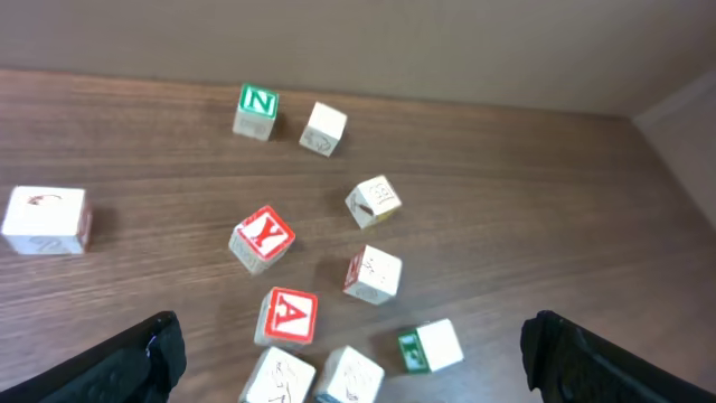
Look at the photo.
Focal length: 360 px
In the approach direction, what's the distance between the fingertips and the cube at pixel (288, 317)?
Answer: 0.096 meters in the pointing direction.
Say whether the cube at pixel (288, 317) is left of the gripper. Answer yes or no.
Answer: Yes.
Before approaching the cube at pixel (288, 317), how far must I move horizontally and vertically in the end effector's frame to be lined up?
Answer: Shift 0.043 meters left and 0.087 meters down.
